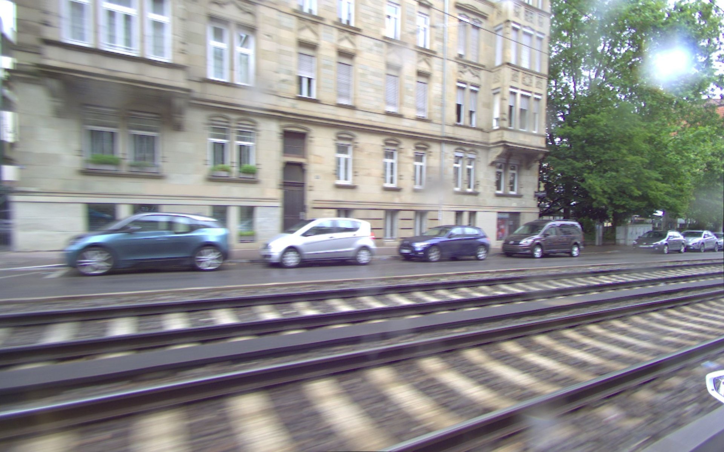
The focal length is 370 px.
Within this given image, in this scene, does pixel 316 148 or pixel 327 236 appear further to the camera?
pixel 316 148

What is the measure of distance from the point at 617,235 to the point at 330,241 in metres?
27.4

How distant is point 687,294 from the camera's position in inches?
318

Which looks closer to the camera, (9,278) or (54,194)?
(9,278)

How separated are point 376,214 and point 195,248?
9764 millimetres

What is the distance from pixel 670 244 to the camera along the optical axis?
24.4 metres

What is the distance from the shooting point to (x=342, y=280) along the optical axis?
7.88 metres

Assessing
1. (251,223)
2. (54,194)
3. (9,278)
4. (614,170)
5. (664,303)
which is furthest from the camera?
(614,170)

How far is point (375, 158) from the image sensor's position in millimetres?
18274

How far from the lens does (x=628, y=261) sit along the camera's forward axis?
559 inches

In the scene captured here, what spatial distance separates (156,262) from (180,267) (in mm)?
877

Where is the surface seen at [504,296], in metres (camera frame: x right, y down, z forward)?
(2.71, 1.26, 7.17)

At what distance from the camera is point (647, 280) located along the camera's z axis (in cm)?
1001

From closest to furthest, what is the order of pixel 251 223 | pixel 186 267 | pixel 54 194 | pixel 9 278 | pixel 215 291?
pixel 215 291, pixel 9 278, pixel 186 267, pixel 54 194, pixel 251 223

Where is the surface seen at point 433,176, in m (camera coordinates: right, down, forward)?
(3.74, -2.72, 20.24)

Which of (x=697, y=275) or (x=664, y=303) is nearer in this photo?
(x=664, y=303)

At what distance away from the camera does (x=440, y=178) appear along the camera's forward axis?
2045 cm

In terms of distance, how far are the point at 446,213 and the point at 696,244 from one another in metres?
20.2

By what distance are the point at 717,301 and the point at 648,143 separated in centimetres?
2296

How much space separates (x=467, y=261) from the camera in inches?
548

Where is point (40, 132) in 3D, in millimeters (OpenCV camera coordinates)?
(-10367, -2963, 11861)

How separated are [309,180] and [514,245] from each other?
1006 centimetres

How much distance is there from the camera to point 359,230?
12634mm
